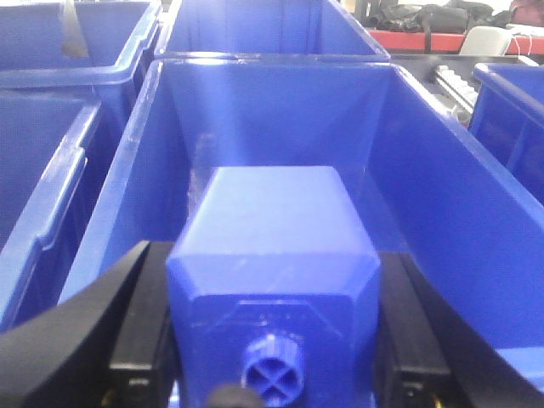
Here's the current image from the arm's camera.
Measured from the camera, pixel (173, 36) is 26 inches away.
Compared with pixel (386, 390), pixel (393, 144) is farther from the lens by 20 inches.
Of the pair pixel (20, 53) and pixel (493, 380), the one farther out is pixel (20, 53).
